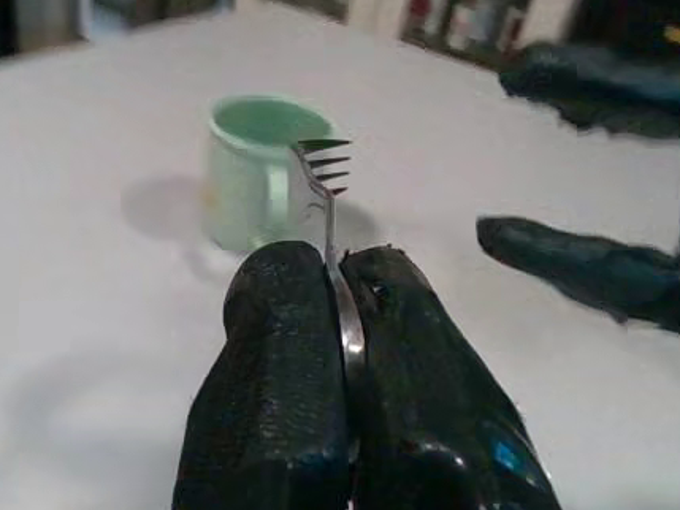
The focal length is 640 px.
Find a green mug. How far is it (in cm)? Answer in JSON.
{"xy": [252, 129], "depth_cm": 42.2}
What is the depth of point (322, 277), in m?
0.079
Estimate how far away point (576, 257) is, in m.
0.191
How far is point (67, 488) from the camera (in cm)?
26.9
